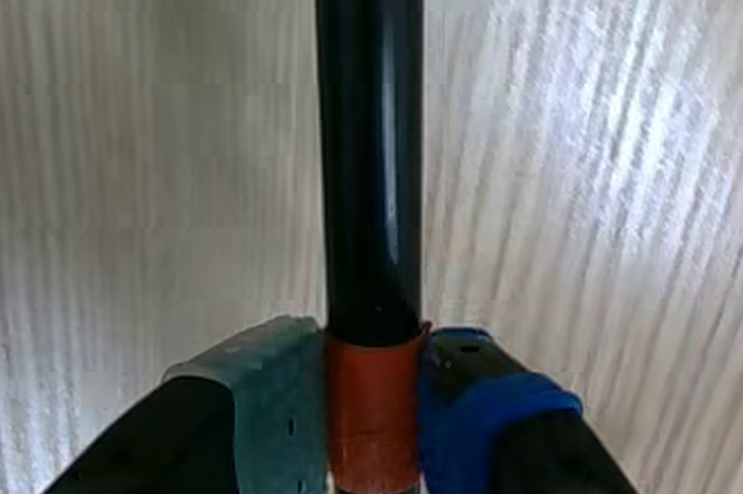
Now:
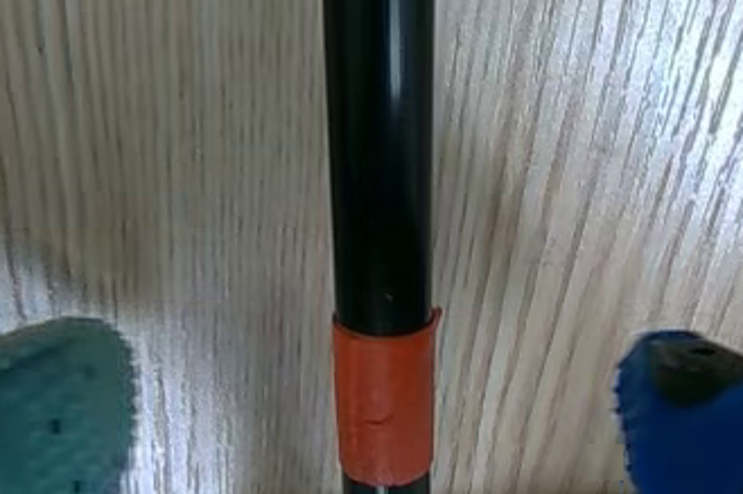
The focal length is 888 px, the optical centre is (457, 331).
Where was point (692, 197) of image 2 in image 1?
[598, 215]
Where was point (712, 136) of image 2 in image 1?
[612, 163]
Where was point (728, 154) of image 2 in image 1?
[627, 178]
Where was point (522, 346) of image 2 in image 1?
hidden
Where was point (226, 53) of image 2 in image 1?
[194, 96]
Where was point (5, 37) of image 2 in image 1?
[0, 84]
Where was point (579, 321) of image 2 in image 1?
[506, 327]
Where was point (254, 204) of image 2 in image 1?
[217, 228]
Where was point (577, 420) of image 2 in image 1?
hidden
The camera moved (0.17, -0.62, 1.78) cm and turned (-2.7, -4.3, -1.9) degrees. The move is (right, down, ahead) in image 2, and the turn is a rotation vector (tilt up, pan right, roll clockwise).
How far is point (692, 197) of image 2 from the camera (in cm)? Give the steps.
Match in image 1: (598, 215)
Lens distortion: small
Without the rotation = (598, 215) rotated by (2.7, 4.3, 1.9) degrees = (673, 176)
Disparity in y = 176 - 197 = -21 px
Pixels from centre = 176 - 331 = -155 px
Depth = (focal length × move down - pixels from centre × move ahead) / disparity = (888 × (-0.62) - (-155) × 1.78) / (-21) = (-550.56 - (-275.9)) / (-21) = -274.66 / (-21) = 13.1 cm
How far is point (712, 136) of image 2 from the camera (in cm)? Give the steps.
Match in image 1: (612, 163)
Lens distortion: small
Without the rotation = (612, 163) rotated by (2.7, 4.3, 1.9) degrees = (690, 123)
Disparity in x = 690 - 712 = -22 px
Pixels from centre = 690 - 457 = 233 px
Depth = (focal length × move right - pixels from centre × move ahead) / disparity = (888 × 0.17 - 233 × 1.78) / (-22) = (150.96 - 414.74) / (-22) = -263.78 / (-22) = 12.0 cm
